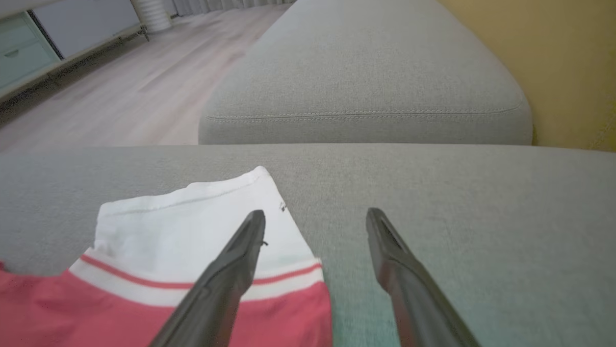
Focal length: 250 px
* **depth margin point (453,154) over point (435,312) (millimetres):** 175
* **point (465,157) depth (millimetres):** 229
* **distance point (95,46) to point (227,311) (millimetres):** 2749
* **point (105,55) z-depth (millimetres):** 2370
